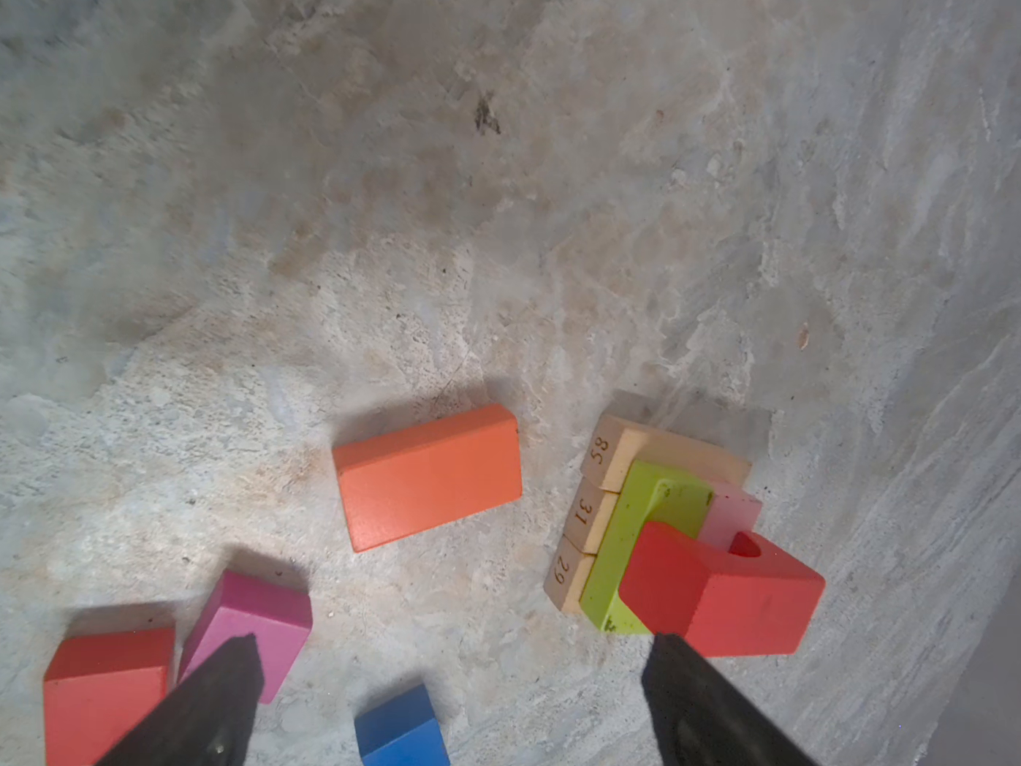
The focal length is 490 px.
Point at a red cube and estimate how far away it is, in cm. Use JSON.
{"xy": [739, 598], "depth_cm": 15.7}
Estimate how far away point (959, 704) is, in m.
0.437
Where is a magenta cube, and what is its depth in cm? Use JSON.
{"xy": [256, 608], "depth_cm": 15.1}
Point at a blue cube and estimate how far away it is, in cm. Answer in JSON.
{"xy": [398, 729], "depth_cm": 18.6}
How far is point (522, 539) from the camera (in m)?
0.198
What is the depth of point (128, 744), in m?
0.065
